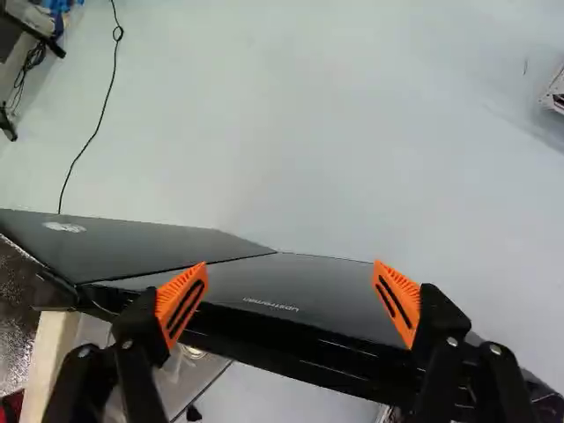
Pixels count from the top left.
Operator: Give me the range from the camera to the spot at (69,313). Round it.
Robot: Roughly 26 centimetres.
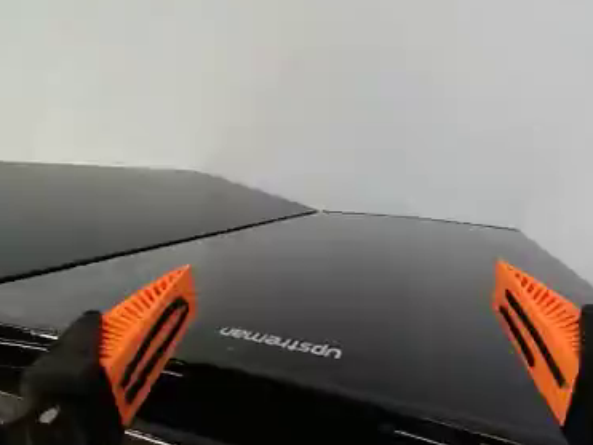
Operator: Give me the range from the camera to the spot at (309,160). Round it.
Robot: Roughly 100 centimetres.
